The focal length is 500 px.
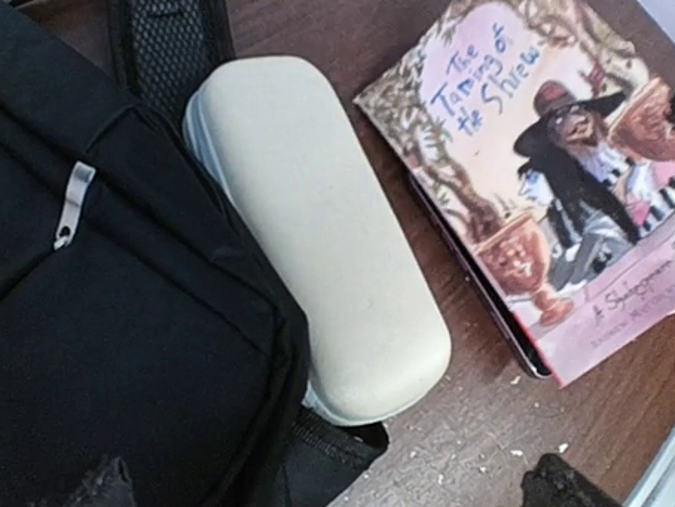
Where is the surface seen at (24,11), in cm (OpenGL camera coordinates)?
(-20.6, 15.8, -25.8)

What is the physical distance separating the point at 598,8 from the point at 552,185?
0.921ft

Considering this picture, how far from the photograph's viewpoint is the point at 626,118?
19.7 centimetres

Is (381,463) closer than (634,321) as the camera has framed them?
No

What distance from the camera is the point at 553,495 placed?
83 mm

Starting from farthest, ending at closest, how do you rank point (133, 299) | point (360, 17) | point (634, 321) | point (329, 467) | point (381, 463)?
1. point (360, 17)
2. point (381, 463)
3. point (634, 321)
4. point (329, 467)
5. point (133, 299)

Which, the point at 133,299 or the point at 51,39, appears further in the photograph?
the point at 51,39

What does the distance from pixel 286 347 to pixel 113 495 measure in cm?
8.6

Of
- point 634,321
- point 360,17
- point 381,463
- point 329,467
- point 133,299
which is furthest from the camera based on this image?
point 360,17

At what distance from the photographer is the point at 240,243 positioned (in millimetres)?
174

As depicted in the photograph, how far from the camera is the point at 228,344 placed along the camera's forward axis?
0.155m

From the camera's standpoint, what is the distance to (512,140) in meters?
0.234

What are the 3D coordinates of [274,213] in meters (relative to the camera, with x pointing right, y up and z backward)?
(-0.026, 0.016, -0.201)

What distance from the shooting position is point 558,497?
0.082 metres

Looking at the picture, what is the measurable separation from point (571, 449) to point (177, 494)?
22.7cm

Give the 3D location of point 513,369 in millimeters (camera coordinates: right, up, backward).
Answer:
(99, -65, -265)

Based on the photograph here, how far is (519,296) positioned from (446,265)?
4.8 centimetres

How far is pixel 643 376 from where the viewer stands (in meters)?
0.283

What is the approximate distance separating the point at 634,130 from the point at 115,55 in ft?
0.881

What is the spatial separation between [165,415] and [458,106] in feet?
0.662

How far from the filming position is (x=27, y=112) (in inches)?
6.91

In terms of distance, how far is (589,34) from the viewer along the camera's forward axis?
0.202 m

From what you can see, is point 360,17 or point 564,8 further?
point 360,17
